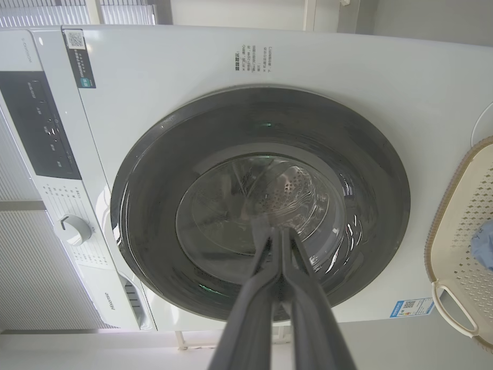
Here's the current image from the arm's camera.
What is the position of the knob in inches, measured from the camera along the axes x right, y down, z forward?
(-12.5, 2.3, 16.2)

